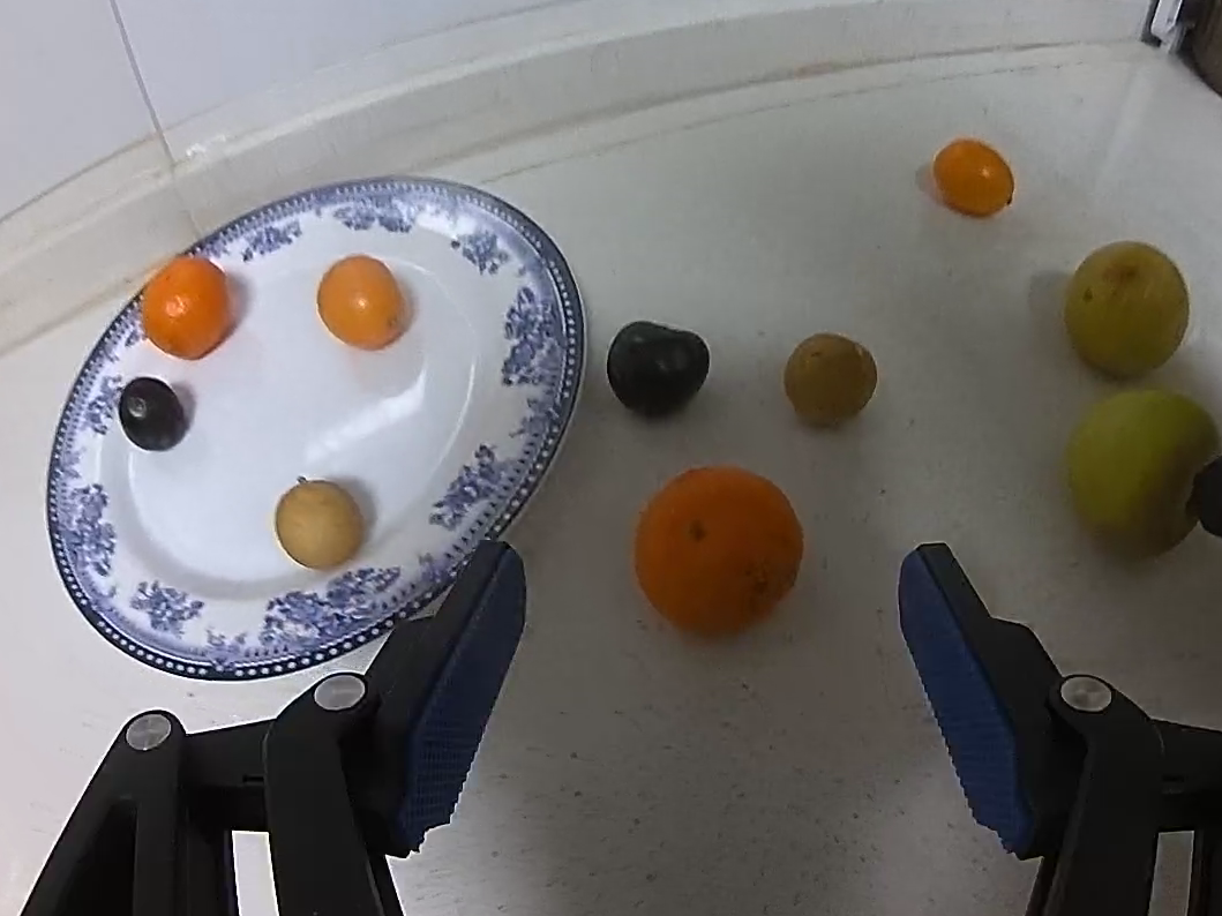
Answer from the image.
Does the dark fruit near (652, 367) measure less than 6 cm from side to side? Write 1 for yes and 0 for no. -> 1
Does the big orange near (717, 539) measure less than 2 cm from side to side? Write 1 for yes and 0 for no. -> 0
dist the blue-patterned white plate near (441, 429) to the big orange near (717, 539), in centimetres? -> 10.3
